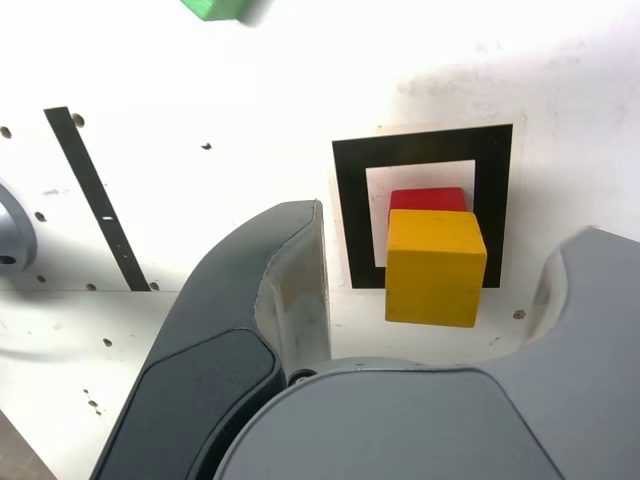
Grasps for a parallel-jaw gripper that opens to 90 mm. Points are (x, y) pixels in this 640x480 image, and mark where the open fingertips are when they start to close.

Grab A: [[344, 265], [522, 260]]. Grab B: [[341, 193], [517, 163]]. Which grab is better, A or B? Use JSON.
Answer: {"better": "A", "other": "slips"}

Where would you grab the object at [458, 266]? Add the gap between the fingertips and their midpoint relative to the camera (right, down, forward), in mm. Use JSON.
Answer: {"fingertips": [[367, 251], [497, 258]], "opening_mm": 63, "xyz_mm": [57, 7, 197]}

